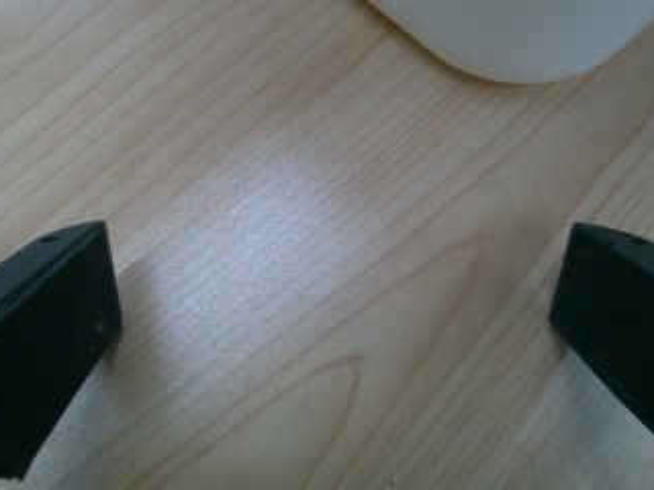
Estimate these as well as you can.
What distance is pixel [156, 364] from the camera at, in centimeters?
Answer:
10.0
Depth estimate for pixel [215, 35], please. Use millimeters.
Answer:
131
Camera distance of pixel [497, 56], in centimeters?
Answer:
12.4
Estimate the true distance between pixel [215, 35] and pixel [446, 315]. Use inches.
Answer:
4.1
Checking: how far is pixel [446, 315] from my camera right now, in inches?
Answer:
4.2
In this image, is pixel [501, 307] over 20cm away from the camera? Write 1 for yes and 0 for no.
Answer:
0
